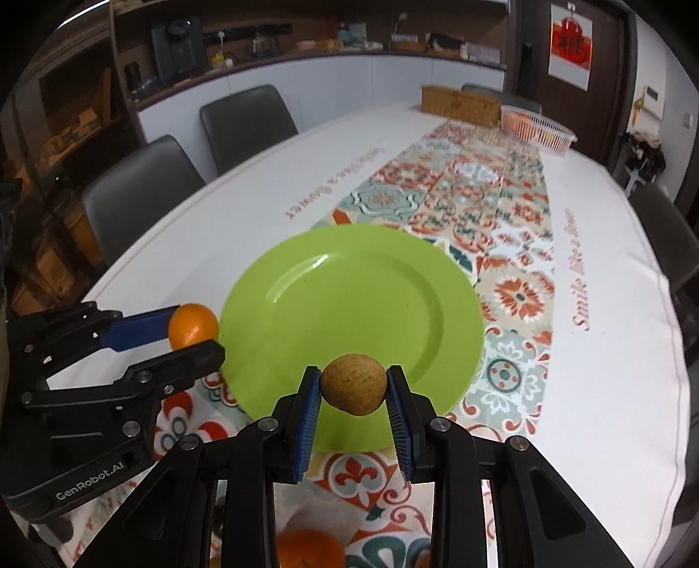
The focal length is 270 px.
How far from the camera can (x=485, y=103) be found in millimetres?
577

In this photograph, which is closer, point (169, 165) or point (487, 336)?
point (487, 336)

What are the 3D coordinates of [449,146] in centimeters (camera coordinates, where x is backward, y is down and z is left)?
(-49.1, -33.7, -20.8)

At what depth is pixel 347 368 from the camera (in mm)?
108

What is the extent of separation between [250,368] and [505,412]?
0.198 metres

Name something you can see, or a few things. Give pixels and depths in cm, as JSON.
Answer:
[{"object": "brown round fruit", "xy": [354, 385], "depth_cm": 10.5}]

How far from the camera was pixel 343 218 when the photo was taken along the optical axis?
324mm

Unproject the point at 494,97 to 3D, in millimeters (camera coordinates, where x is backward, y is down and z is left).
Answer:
(-725, -801, -556)

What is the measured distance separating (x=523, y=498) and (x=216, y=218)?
17.16 inches

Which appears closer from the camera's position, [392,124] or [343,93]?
[392,124]

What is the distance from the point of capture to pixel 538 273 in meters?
0.253

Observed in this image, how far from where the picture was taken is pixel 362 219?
12.60 inches

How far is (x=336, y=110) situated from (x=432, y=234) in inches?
55.85

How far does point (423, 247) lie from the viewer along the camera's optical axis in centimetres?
25.3

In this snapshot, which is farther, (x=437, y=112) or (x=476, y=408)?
(x=437, y=112)

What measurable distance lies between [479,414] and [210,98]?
115.7 cm

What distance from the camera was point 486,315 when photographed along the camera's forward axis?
0.735 ft

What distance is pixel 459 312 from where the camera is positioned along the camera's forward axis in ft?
0.682
